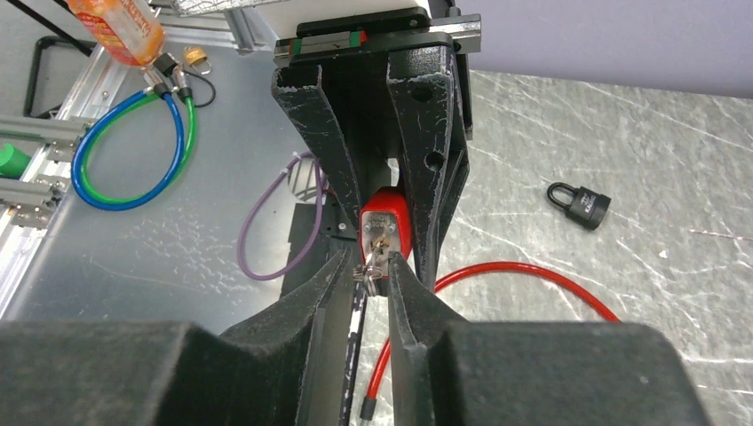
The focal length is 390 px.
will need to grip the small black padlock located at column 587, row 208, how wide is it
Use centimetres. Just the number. 5.2
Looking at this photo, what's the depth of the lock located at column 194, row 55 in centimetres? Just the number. 71.2
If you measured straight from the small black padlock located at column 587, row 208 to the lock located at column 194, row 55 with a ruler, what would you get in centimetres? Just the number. 73.0
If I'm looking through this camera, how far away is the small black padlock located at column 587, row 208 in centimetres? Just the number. 57.9
